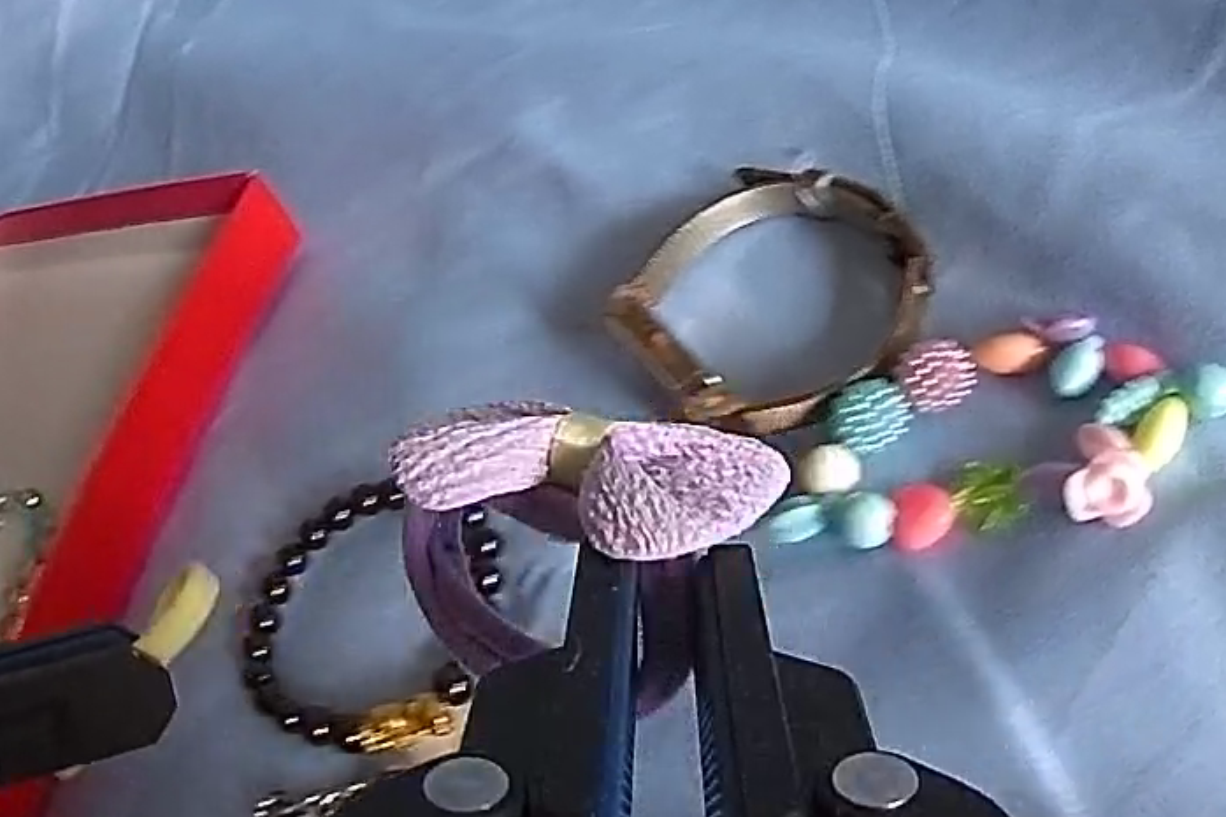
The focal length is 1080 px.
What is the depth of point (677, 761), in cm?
16.2
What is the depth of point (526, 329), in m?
0.246
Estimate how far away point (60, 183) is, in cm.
45.7
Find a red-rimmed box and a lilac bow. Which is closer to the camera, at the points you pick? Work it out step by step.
Red-rimmed box: pixel (58, 350), depth ≈ 33.1 cm
Lilac bow: pixel (663, 494), depth ≈ 12.8 cm
Compare the depths: 12.8 < 33.1
Closer to the camera: lilac bow
